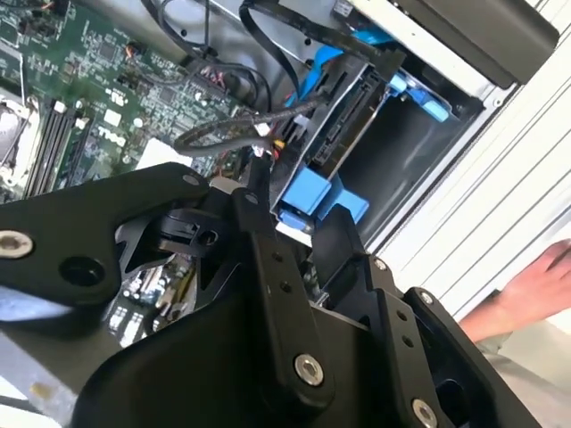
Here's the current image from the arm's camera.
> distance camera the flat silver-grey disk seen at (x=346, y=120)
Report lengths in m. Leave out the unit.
0.21
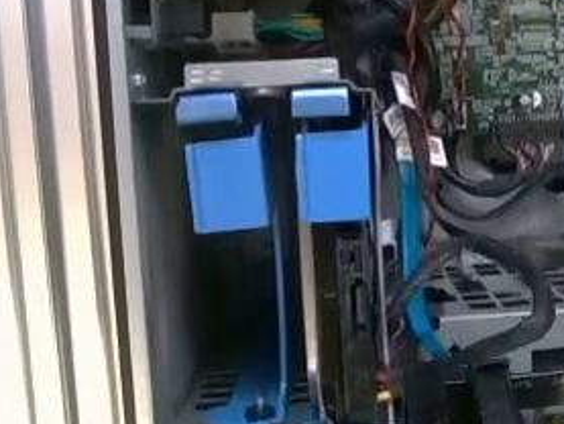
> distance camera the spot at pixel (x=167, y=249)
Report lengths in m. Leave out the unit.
0.28
